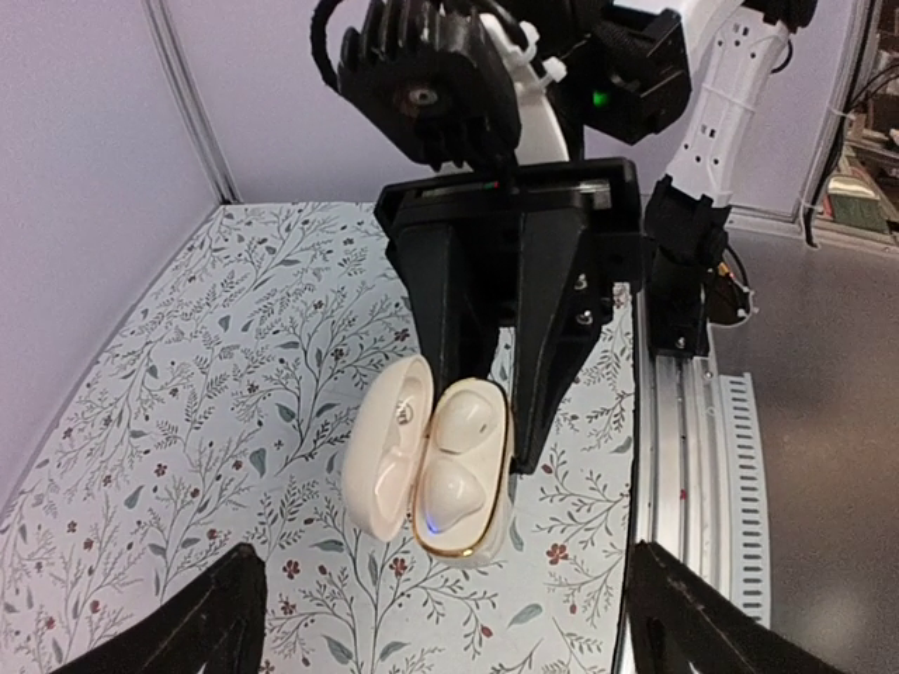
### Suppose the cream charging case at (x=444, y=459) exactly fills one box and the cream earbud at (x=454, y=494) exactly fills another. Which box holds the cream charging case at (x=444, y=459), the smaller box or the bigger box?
the bigger box

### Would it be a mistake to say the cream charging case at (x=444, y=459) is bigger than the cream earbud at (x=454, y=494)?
no

